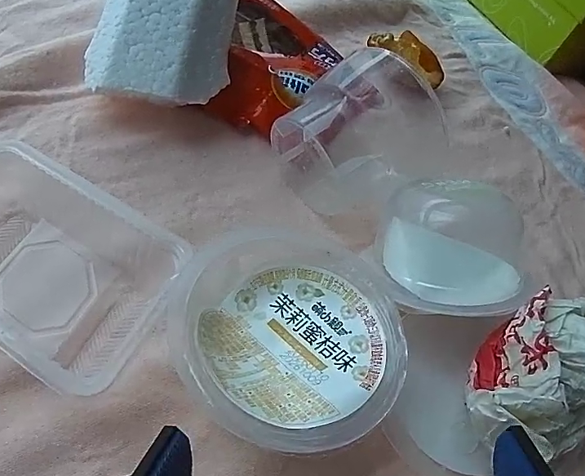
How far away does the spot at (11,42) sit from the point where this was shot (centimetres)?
Roughly 22.0 cm from the viewpoint.
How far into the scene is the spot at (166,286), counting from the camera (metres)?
I'd say 0.171 m.
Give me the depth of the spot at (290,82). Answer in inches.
9.0 in, roughly.
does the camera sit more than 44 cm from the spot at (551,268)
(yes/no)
no
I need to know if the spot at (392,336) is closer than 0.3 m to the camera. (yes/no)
yes
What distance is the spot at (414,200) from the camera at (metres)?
Its depth is about 0.180 m.
